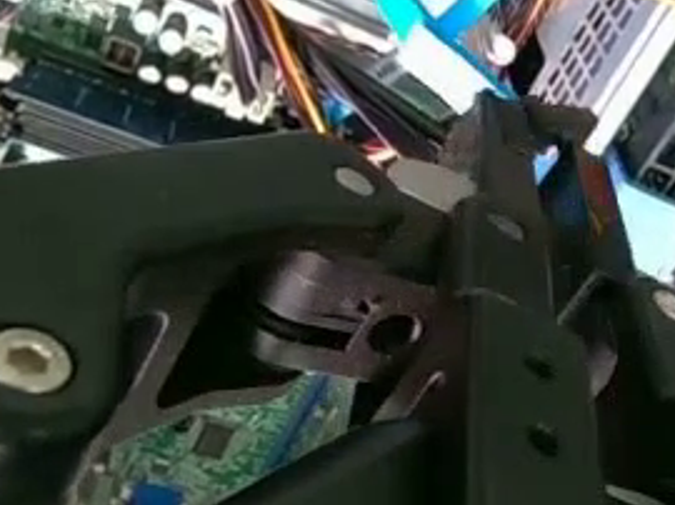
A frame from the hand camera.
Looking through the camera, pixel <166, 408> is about 0.101m away.
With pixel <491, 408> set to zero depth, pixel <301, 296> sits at 0.025m.
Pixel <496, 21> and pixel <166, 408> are 0.209m apart.
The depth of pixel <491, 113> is 0.148m.
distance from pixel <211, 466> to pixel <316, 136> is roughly 0.359m
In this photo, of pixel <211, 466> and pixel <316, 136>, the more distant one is pixel <211, 466>.
